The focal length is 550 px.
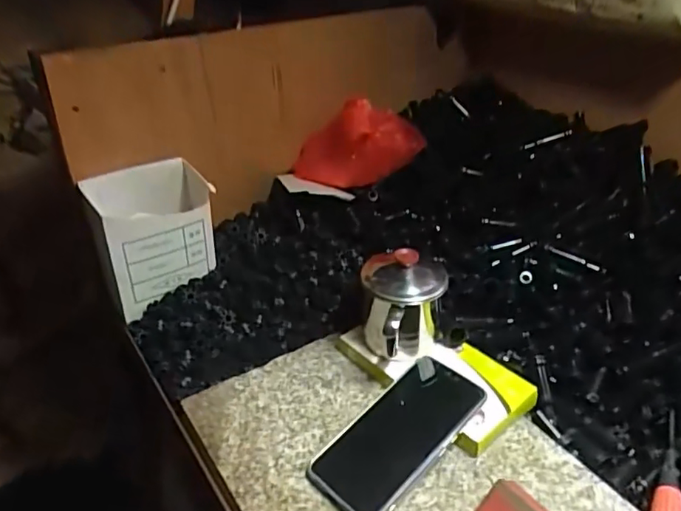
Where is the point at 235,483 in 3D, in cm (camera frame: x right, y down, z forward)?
(-8.6, 18.7, 45.4)

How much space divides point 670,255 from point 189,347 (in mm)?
511

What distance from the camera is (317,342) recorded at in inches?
23.61

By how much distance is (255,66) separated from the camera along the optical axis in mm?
548

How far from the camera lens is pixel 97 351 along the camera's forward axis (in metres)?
1.03

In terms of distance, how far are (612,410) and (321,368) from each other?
0.923 ft

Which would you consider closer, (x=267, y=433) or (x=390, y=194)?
(x=267, y=433)

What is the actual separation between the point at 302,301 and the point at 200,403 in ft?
0.54

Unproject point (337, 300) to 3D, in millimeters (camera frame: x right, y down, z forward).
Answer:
(-3, 50, 620)

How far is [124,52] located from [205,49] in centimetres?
8.2

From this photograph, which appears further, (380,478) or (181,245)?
(181,245)

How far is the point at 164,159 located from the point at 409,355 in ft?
1.19

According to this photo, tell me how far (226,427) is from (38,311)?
0.68 meters

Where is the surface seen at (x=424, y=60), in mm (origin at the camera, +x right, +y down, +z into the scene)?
(130, -302, 859)

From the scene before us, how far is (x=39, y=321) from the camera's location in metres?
1.01

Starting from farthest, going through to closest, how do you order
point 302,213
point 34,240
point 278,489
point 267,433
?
point 34,240, point 302,213, point 267,433, point 278,489

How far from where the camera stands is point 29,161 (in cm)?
96.0

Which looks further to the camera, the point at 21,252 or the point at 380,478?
the point at 21,252

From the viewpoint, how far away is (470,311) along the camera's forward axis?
0.60m

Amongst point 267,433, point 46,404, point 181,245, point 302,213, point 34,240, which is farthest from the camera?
point 46,404

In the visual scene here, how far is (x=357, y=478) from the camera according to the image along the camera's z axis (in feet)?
1.72

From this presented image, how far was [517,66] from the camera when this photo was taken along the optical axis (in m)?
0.78

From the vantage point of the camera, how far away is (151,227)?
584 mm
